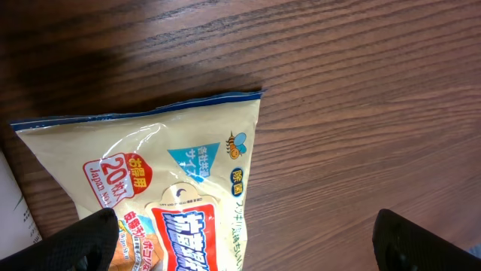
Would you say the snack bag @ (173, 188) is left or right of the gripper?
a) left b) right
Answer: a)
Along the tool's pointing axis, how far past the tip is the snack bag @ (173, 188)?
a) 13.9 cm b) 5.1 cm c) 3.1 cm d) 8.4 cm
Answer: b)
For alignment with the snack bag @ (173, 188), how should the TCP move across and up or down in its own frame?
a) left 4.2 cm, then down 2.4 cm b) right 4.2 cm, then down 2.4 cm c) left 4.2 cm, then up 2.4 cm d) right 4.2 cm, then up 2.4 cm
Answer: a)
